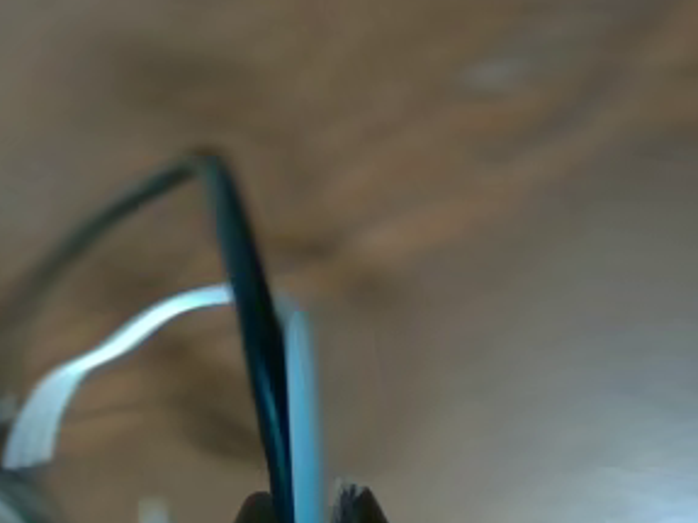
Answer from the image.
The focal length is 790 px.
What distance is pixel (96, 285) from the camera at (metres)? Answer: The depth is 0.366 m.
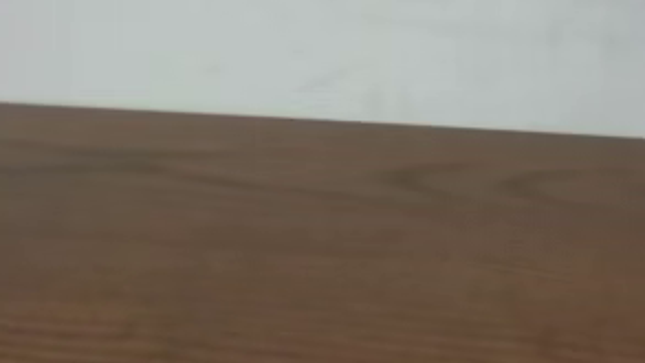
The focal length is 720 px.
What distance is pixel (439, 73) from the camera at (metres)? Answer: The depth is 0.598 m.
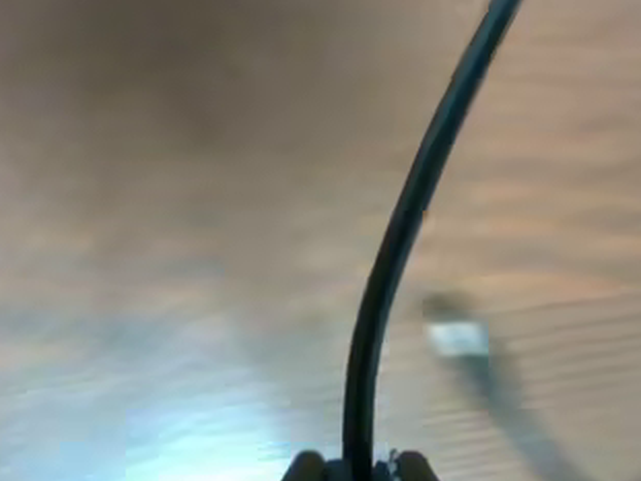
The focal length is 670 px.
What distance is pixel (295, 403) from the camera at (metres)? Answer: The depth is 0.208 m.
